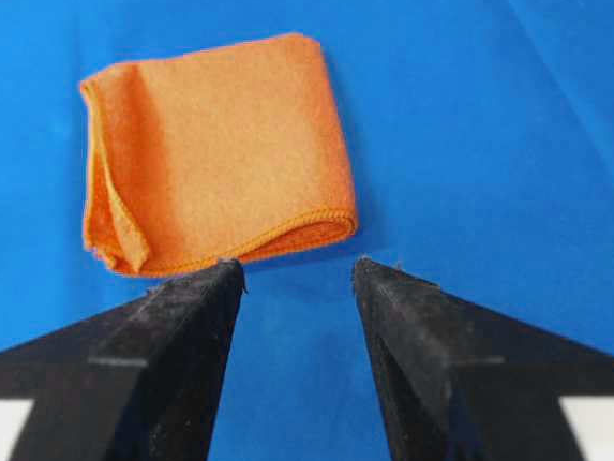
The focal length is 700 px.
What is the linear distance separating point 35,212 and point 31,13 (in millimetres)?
184

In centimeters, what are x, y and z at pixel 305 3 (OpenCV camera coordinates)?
(-0.1, -15.2, 47.0)

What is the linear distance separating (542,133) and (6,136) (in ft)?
1.044

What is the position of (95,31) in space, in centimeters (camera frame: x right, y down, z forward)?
(-14.4, -13.6, 47.7)

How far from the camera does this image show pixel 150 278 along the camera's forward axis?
0.355 meters

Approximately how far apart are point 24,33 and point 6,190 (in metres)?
0.141

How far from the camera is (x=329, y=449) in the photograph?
0.299 m

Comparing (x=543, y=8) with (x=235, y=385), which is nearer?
(x=235, y=385)

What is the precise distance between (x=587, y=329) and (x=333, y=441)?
126mm

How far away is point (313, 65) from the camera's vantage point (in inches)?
16.38

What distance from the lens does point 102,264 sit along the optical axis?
36.7 centimetres

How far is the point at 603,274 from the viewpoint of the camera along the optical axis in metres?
0.331

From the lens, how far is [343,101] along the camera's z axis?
0.414 meters

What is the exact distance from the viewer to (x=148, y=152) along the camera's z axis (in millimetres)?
382

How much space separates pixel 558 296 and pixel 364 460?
4.71 inches

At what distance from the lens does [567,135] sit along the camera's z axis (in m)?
0.380

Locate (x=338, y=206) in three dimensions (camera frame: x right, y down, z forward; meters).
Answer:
(0.015, -0.012, 0.345)

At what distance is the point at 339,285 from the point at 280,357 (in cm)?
4.7

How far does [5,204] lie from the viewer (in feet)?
1.308
